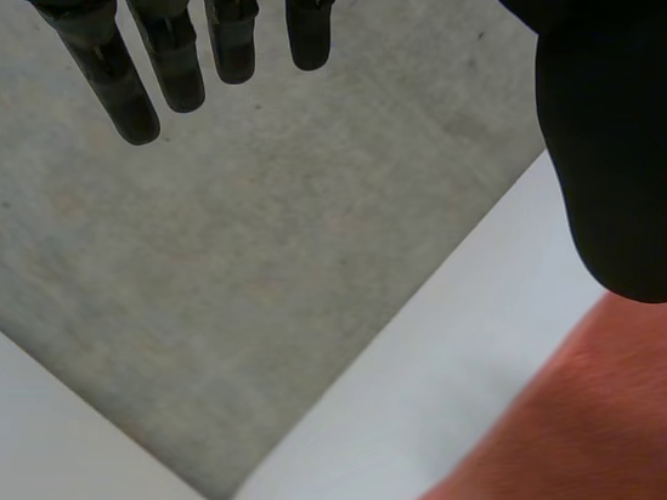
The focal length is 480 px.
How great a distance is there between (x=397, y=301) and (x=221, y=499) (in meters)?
0.356

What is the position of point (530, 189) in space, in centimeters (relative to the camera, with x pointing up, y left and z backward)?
(7.2, -23.5, -57.4)

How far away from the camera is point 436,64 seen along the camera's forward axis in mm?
631

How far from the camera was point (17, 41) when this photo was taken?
578mm

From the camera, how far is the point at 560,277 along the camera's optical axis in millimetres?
375

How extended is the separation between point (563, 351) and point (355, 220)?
0.358 m

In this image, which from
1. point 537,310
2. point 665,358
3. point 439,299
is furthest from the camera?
point 439,299

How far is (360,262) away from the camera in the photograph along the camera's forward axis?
0.638 metres

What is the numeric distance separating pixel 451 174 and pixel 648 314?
39.0cm

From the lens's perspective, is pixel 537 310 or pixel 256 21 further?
pixel 256 21

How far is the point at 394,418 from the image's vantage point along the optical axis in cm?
43.3

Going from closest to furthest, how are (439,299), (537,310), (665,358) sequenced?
(665,358), (537,310), (439,299)

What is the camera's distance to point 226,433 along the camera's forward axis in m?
0.636

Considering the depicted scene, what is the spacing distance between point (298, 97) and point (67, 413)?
48.0 cm

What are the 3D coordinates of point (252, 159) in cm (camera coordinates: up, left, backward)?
(11.7, 10.6, -61.6)

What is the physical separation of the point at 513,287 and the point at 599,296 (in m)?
0.107

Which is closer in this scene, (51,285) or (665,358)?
(665,358)

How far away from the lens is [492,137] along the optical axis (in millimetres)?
645

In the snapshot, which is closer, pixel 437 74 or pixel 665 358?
pixel 665 358

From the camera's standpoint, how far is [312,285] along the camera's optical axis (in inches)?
24.96

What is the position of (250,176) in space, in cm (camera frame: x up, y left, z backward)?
(9.5, 10.7, -61.7)

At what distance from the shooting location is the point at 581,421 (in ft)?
0.870

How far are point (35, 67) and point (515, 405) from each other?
0.650 metres
